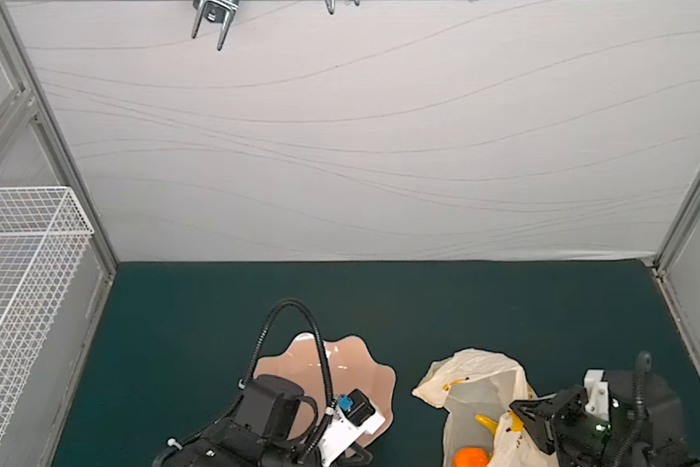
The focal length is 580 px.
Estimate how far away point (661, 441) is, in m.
0.587
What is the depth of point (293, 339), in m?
1.036
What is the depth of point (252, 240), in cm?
123.0
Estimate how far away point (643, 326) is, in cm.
114.8
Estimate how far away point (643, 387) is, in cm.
60.5
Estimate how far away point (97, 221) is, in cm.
117.2
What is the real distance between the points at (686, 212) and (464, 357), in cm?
64.0
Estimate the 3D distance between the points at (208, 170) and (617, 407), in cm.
82.0
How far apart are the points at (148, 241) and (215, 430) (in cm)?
70.8
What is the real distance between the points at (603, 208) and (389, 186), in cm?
43.8
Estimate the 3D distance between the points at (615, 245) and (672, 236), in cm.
11.1
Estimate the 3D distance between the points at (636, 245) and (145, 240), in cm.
105.2
